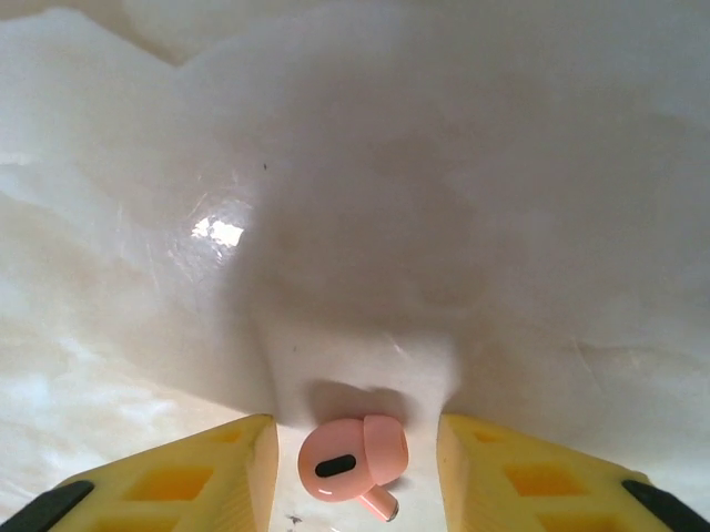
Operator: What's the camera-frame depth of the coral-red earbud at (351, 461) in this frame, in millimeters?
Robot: 83 mm
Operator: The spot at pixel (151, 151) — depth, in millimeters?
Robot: 70 mm
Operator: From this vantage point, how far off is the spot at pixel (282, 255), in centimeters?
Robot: 7.6 cm
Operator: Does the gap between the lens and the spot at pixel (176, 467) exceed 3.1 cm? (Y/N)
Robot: Y
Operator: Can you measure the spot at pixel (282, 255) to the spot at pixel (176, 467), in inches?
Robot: 1.5 in
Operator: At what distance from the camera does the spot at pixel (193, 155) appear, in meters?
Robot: 0.069 m
